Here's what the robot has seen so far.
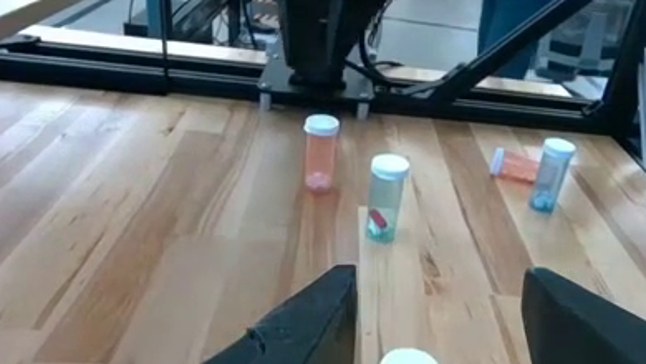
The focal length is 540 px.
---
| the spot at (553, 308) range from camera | 3 in |
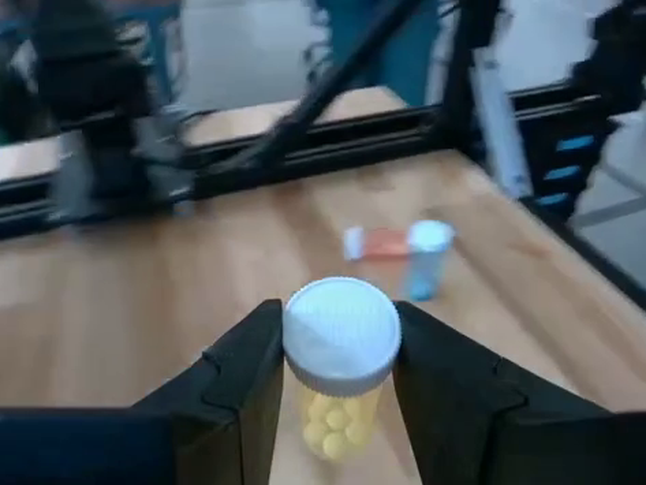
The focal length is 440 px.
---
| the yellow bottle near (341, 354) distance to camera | 3 in |
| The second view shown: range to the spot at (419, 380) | 3 in |
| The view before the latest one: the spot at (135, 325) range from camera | 13 in |
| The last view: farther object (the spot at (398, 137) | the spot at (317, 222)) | the spot at (398, 137) |
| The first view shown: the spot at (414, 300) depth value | 14 in |
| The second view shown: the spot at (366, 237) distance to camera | 15 in |
